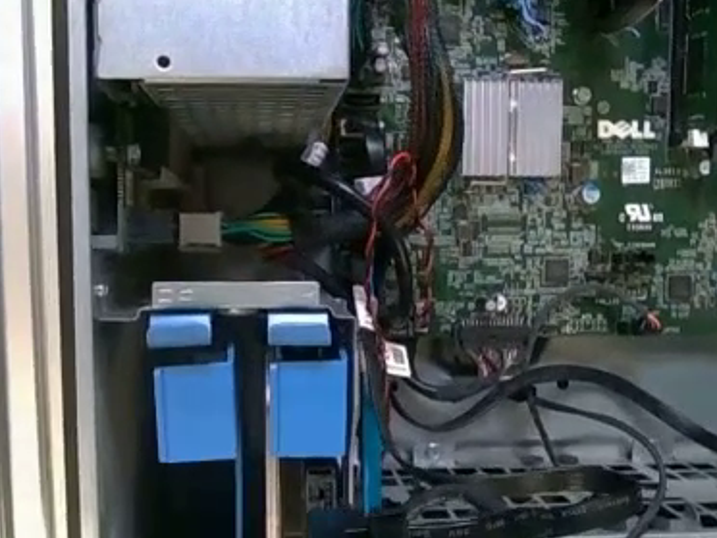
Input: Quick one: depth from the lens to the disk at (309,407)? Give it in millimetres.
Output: That's 203 mm.
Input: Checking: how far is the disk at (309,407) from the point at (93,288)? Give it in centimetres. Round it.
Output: Looks like 6 cm.
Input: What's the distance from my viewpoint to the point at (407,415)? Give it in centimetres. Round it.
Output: It's 36 cm away.
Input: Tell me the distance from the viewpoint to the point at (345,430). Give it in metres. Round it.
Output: 0.21 m.
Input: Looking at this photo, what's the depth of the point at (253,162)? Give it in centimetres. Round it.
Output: About 33 cm.
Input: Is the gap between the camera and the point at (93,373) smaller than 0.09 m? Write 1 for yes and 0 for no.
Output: 0
